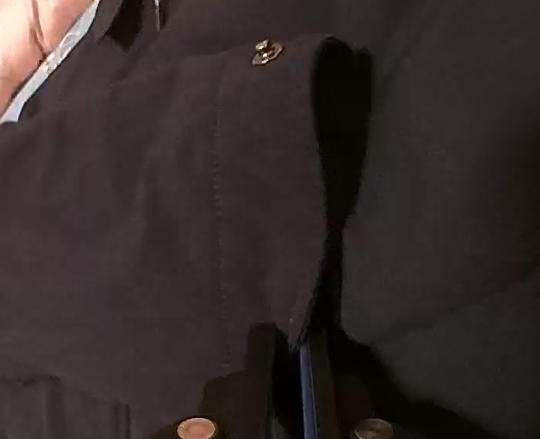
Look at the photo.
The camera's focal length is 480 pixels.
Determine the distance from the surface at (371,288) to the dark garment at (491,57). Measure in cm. The Euclidean distance from the surface at (371,288) to the dark garment at (491,57) measures 6.1 cm.
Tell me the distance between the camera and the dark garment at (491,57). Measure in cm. From the viewpoint of this photo, the dark garment at (491,57) is 9.5 cm away.
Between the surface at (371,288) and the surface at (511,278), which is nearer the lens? Between the surface at (511,278) and the surface at (371,288), the one that comes first in depth is the surface at (511,278).
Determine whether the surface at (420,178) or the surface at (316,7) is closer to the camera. Depth-wise, of the surface at (420,178) and the surface at (316,7), the nearer is the surface at (420,178).
